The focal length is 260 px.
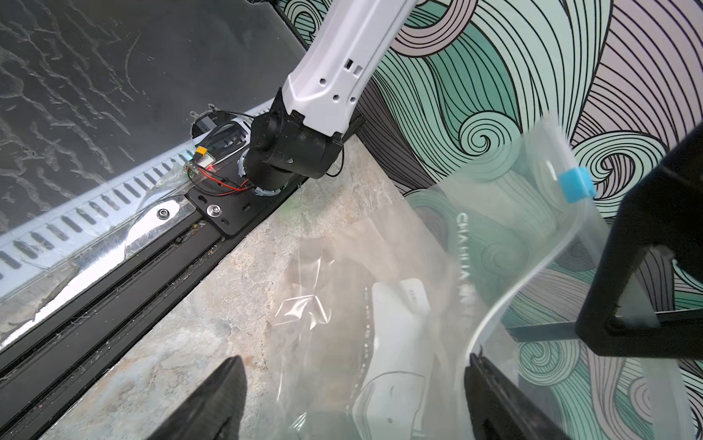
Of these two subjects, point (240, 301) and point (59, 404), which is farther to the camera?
point (240, 301)

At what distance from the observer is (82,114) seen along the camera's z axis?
0.291 metres

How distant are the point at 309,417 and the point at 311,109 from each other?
338mm

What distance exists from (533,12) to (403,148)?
303 mm

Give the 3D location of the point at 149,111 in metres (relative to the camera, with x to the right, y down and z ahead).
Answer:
(-0.252, -0.126, 0.335)

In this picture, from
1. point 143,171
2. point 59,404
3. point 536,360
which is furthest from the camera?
point 536,360

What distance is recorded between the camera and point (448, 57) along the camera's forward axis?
0.480m

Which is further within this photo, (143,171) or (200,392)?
(143,171)

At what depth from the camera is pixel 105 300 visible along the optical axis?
0.259 meters

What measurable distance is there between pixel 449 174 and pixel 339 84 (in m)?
0.421

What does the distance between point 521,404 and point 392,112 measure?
58.2cm

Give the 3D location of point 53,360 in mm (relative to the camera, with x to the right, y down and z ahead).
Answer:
(-246, 108, 221)

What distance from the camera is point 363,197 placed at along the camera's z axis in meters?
0.539

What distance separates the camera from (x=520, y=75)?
1.474 feet

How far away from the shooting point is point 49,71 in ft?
0.939

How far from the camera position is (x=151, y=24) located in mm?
377

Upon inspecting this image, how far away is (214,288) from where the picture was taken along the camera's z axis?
312 mm
